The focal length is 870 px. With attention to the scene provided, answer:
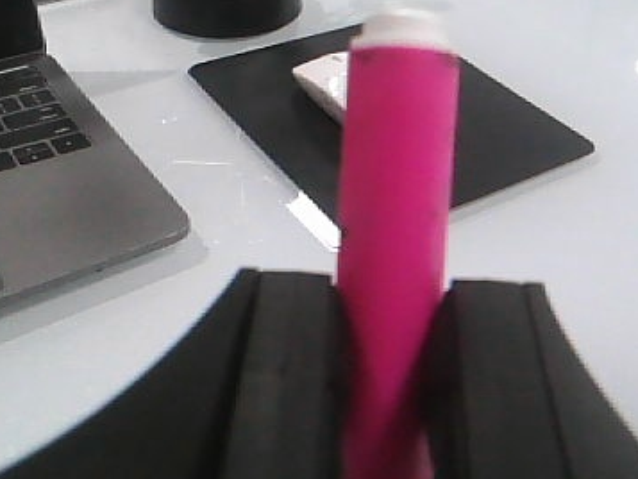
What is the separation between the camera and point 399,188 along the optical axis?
10.5cm

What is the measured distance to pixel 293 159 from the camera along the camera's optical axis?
472 mm

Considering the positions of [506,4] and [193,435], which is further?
[506,4]

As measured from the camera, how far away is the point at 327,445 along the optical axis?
87 millimetres

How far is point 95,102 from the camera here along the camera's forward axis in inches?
20.69

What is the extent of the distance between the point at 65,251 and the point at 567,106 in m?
0.298

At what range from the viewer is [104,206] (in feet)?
1.408

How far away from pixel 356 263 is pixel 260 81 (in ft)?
1.459

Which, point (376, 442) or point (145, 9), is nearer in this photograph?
point (376, 442)

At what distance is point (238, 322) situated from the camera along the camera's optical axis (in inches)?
4.05

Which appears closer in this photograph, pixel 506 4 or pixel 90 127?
pixel 90 127

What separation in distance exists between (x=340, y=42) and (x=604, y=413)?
0.517 meters

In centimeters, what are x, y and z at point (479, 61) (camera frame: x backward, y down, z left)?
(-56.6, -11.7, -10.6)

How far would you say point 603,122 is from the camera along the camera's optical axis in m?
0.505

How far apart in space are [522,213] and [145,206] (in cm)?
18.5

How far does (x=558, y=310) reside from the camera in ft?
1.256

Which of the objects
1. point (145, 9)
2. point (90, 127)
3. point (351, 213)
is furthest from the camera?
point (145, 9)

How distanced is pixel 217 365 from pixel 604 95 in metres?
0.485

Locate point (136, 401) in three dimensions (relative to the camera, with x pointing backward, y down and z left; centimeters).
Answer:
(-8.8, 1.5, 1.7)

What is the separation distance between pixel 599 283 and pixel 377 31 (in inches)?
12.58

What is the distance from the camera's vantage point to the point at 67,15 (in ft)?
2.034

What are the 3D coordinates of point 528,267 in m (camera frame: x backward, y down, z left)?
(-0.405, 0.013, -0.097)

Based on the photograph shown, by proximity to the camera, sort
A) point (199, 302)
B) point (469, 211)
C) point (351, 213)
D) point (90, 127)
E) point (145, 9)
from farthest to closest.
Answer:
point (145, 9), point (90, 127), point (469, 211), point (199, 302), point (351, 213)
